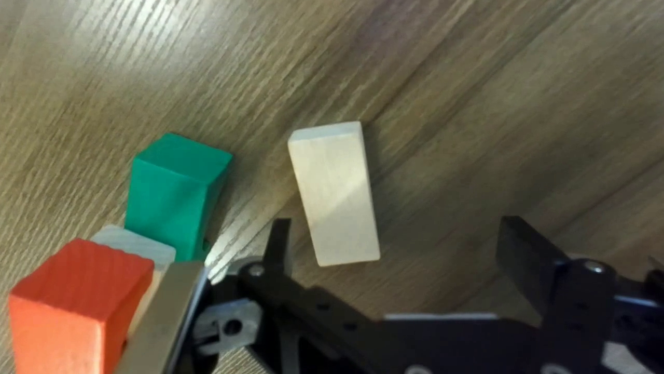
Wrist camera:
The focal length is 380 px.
**What does the pale rectangular wooden block seen at column 336, row 198 measure across? Reply in plain English.**
Something like 28 mm.

**Could you tell me how long the pale rectangular wooden block seen at column 336, row 198 is in the real world? Reply in plain English.**
About 61 mm.

**hey which is further back, the pale rectangular wooden block seen at column 336, row 198 or the orange block seen at column 78, row 307
Reply in plain English.**
The pale rectangular wooden block, I'd say.

